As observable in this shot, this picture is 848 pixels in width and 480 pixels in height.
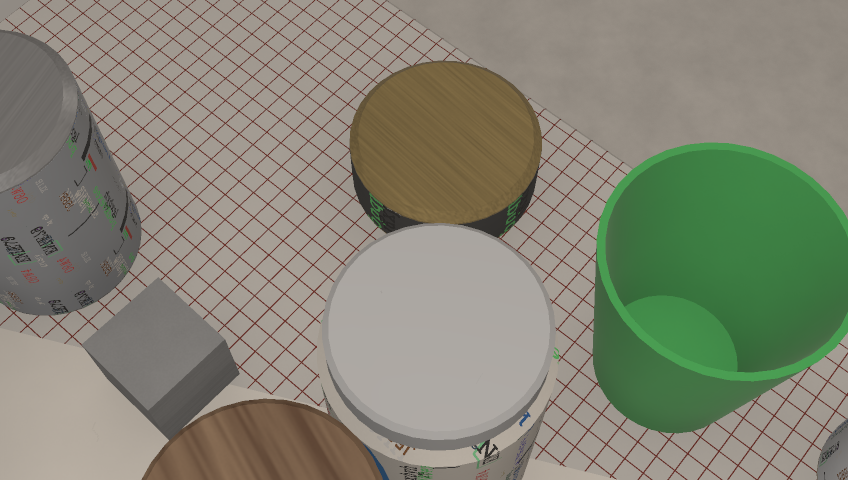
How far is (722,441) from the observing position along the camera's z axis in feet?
1.451

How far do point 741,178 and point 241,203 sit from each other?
0.223 metres

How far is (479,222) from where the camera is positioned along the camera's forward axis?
45.6 cm

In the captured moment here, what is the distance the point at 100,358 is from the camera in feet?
1.360

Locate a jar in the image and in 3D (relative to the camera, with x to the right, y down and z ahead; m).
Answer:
[440, 353], at (0.005, 0.034, 0.321)

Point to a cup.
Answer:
[714, 283]

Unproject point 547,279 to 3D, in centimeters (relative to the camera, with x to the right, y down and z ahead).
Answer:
(5.5, 1.8, 47.5)

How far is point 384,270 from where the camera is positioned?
333mm

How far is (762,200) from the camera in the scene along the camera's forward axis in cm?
40.0

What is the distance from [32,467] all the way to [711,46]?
3.891 ft

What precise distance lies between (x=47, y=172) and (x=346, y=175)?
15.4cm

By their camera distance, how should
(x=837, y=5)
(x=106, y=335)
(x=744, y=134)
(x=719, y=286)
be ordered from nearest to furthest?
(x=106, y=335) < (x=719, y=286) < (x=744, y=134) < (x=837, y=5)

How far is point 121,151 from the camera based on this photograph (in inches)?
19.85

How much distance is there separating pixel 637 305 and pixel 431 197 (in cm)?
10.2

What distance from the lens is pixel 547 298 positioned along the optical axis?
33.1 centimetres

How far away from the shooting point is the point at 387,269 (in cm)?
33.4

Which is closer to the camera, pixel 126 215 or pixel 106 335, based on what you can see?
pixel 106 335

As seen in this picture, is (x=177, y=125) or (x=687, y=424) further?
(x=177, y=125)

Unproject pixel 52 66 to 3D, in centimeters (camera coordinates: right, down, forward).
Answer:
(-13.6, -6.4, 39.2)
